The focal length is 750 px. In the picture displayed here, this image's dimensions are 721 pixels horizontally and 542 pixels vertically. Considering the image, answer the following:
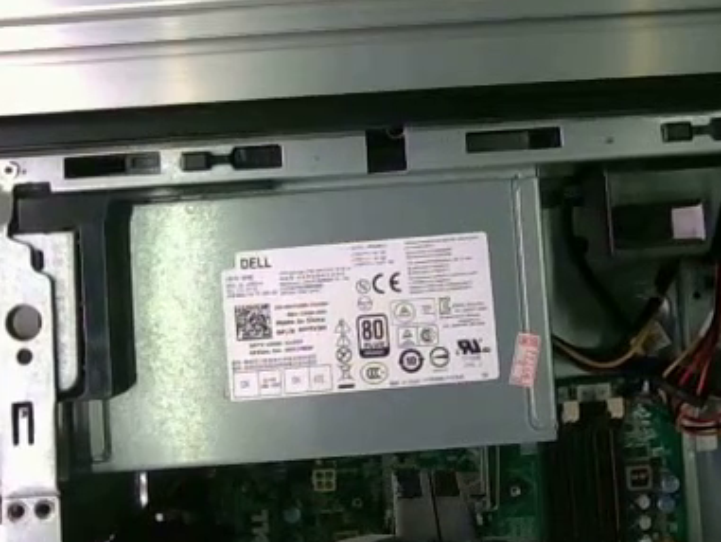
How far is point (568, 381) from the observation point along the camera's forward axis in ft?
1.19

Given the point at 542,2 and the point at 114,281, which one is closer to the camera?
the point at 114,281

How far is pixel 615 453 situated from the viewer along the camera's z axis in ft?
1.16

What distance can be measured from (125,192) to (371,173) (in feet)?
0.23

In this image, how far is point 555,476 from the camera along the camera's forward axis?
1.163ft

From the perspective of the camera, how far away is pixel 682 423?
1.117 feet

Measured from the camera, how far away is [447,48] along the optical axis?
0.37 metres

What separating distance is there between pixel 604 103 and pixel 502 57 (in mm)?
179

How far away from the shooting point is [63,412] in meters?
0.21

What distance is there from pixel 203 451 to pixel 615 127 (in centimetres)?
14.9

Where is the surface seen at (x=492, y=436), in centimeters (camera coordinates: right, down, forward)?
(3.8, 4.7, 21.8)

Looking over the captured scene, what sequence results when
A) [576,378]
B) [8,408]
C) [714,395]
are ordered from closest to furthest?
[8,408] → [714,395] → [576,378]

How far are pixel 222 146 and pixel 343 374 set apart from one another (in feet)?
0.24

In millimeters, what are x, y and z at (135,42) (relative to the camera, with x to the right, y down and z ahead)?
(-114, -116, 375)

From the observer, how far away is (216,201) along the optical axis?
216 millimetres

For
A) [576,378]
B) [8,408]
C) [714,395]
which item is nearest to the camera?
[8,408]

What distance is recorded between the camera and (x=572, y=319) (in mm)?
365

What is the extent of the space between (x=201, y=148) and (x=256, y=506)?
0.21 m

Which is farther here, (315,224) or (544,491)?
(544,491)

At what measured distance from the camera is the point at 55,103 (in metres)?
0.38

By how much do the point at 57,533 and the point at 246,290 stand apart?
0.08 metres

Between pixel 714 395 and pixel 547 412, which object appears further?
pixel 714 395

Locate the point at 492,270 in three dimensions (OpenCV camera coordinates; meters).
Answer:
(0.038, 0.000, 0.217)
